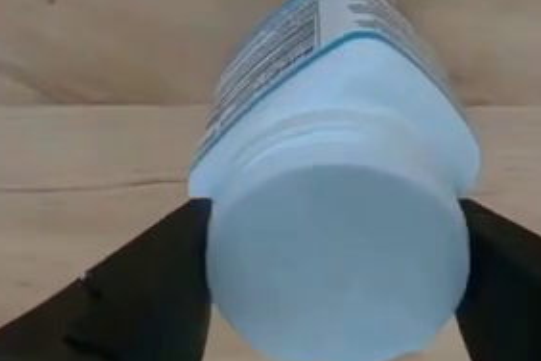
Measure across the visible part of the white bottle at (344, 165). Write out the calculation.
Actual size ≈ 4.9 cm
Edges: (199, 150), (474, 180)
Size in pixels = √((474 − 199)² + (180 − 150)²) = 277 px
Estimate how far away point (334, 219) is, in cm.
9.0
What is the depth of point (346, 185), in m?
0.09
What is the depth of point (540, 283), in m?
0.08
